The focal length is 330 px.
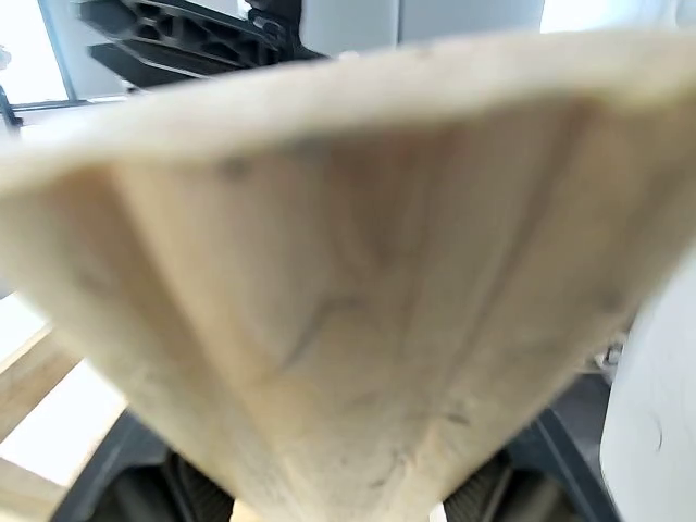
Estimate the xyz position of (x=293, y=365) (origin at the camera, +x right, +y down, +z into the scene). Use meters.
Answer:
(-0.010, 0.015, 0.060)

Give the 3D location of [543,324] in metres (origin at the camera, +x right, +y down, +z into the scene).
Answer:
(0.039, 0.008, 0.066)

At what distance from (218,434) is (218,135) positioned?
56 millimetres

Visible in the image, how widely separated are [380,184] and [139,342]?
59mm

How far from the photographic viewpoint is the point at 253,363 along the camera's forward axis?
6.7cm

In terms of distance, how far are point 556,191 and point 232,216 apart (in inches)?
2.46

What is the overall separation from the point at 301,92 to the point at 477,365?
0.061 metres

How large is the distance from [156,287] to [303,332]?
0.032 m

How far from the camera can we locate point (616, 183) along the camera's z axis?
0.071m

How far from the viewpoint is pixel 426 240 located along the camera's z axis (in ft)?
0.206

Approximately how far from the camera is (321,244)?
0.202 ft

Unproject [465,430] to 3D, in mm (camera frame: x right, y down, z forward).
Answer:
(22, 27, 62)

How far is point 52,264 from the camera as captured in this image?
0.072 m

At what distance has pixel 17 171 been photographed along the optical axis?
71 mm

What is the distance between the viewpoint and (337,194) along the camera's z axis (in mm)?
61

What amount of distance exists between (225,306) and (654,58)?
11.1 centimetres

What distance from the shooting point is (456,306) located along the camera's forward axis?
6.6cm

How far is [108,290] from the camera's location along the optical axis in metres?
0.069
